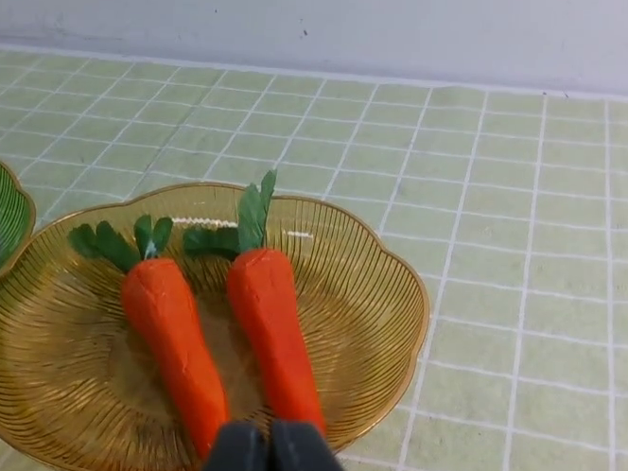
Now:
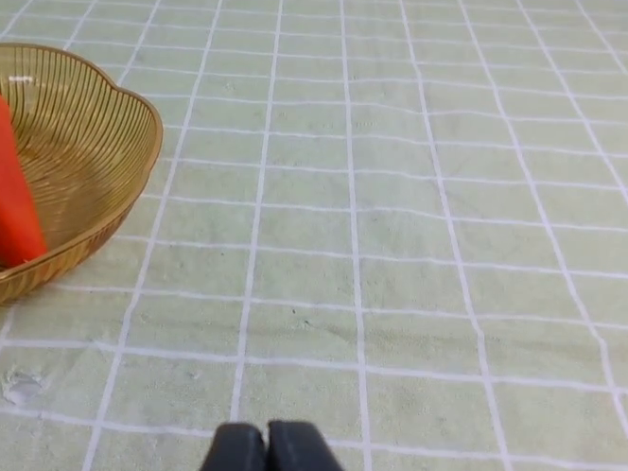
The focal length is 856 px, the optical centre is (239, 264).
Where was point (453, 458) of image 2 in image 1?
out of view
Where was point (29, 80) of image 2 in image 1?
[307, 236]
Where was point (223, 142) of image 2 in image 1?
[481, 298]
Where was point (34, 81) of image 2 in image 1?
[311, 236]
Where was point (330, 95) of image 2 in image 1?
[591, 248]
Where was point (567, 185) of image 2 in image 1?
out of view
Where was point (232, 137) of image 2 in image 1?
[490, 293]
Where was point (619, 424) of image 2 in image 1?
out of view
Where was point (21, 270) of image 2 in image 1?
hidden
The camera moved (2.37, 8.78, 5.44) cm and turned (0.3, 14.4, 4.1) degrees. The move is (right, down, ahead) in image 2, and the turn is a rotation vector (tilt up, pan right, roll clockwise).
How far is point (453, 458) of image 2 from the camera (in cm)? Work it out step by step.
Same point in image 1: out of view, so can't triangulate
Depth ≈ 30.0 cm
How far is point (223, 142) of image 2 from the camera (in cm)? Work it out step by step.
Same point in image 1: (481, 298)
Lens distortion: small
Without the rotation = (481, 298) rotated by (-0.3, -14.4, -4.1) degrees = (262, 292)
Disparity in y = 292 − 142 = 150 px
Pixels from centre = 292 − 264 = 28 px
Depth = (focal length × move down − pixels from centre × move ahead) ÷ disparity = (856 × 8.78 − 28 × 5.44) ÷ 150 = (7515.68 − 152.32) ÷ 150 = 7363.36 ÷ 150 = 49.1 cm
